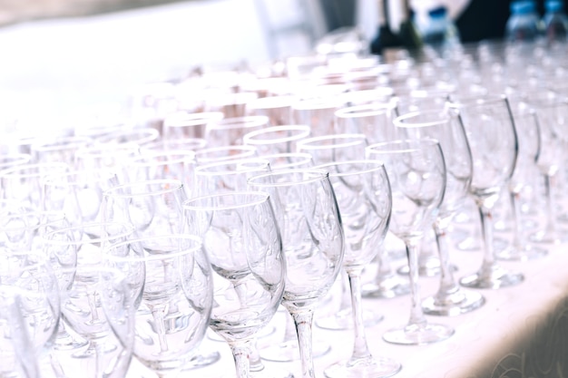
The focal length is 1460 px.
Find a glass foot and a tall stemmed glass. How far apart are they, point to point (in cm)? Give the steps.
Glass foot: at (418, 334), depth: about 125.8 cm
Tall stemmed glass: at (450, 203), depth: about 132.4 cm
Offset in the image plane: about 11.7 cm
Depth offset = 132.4 - 125.8 = 6.6 cm
Total distance = sqrt(offset in the image plane^2 + depth offset^2) = sqrt(11.7^2 + 6.6^2) = 13.4 cm
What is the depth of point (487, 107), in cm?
141.8
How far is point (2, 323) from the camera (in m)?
0.93
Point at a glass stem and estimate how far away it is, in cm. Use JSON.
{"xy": [357, 316], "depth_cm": 120.0}
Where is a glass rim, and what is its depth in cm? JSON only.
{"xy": [152, 256], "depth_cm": 101.6}
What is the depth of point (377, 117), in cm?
142.7
